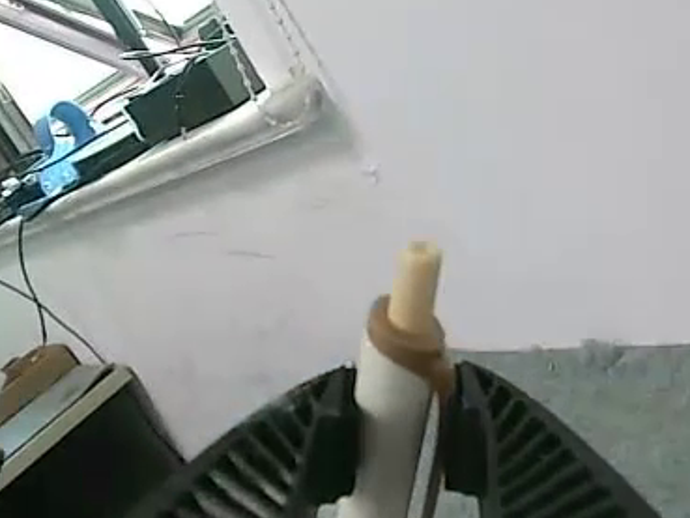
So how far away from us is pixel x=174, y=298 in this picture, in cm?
Estimated at 111.0 cm.
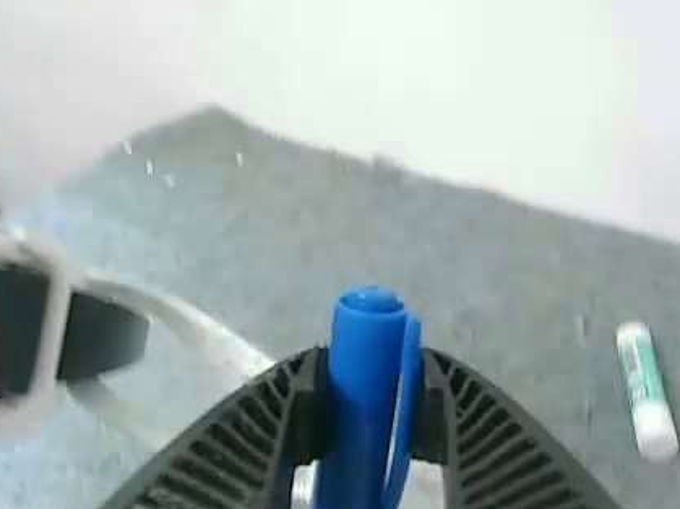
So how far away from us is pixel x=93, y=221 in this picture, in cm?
Estimated at 70.6 cm.
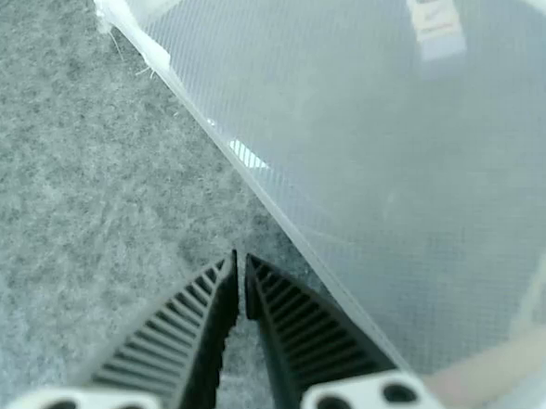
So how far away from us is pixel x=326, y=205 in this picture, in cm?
Estimated at 14.8 cm.
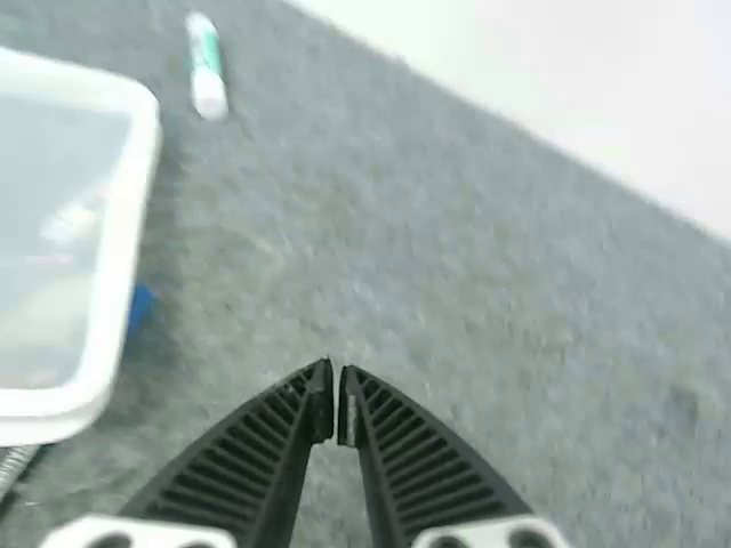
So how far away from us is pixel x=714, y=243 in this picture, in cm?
Estimated at 46.2 cm.
